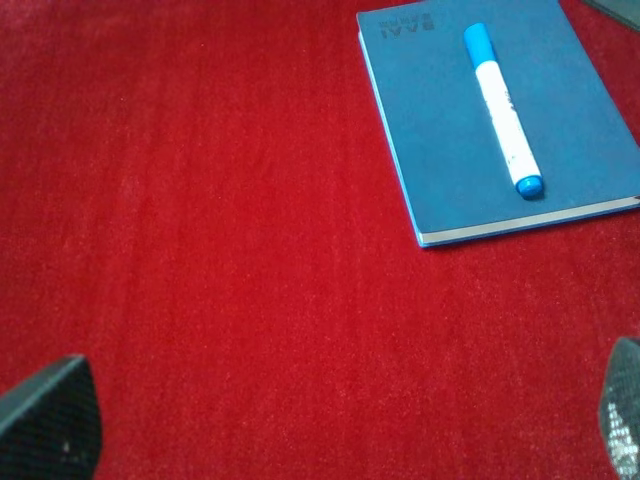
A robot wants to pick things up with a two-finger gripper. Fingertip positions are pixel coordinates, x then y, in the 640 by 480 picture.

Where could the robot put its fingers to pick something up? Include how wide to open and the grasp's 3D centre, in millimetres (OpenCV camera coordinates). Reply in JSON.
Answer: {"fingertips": [[470, 112], [525, 104]], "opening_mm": 37, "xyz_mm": [117, -92, 414]}

